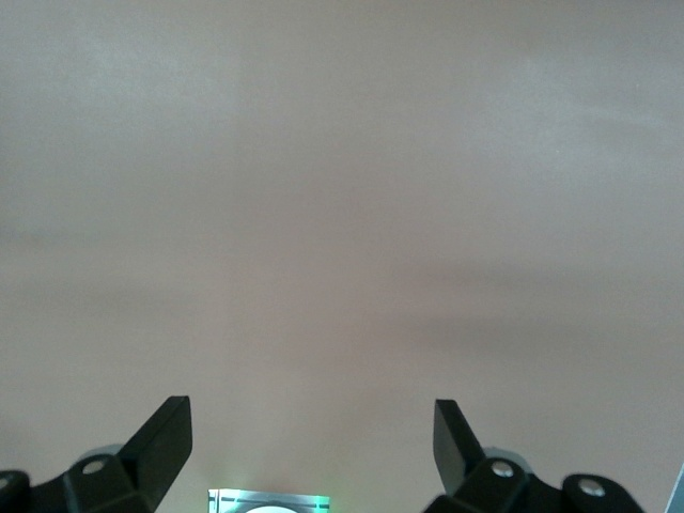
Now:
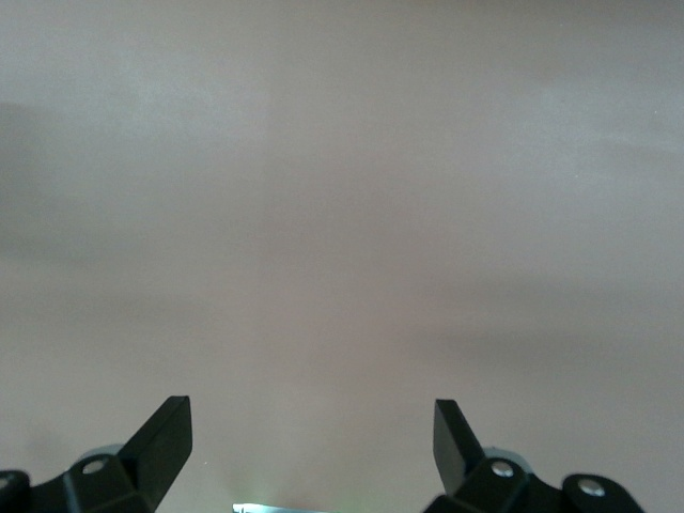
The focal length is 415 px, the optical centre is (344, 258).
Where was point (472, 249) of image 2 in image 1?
[452, 226]
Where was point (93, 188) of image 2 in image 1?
[48, 161]
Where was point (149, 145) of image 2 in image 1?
[109, 115]
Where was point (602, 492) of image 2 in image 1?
on the gripper
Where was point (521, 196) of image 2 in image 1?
[501, 171]
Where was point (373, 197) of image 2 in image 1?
[350, 171]
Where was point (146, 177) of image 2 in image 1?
[107, 150]
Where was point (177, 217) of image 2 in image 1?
[142, 193]
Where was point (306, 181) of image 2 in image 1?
[279, 154]
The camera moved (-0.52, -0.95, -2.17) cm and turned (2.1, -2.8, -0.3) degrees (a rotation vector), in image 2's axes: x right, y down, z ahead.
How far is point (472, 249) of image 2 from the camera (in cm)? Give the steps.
Same point in image 1: (452, 226)
Lens distortion: small
Without the rotation = (452, 226) rotated by (-2.1, 2.8, 0.3) degrees = (474, 242)
Shift in y = 242 - 249 = -7 px, too small to triangulate
Estimated depth ≈ 58.8 cm
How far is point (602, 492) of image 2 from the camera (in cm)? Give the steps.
Same point in image 1: it moves with the camera, so can't triangulate
Estimated depth ≈ 9.3 cm
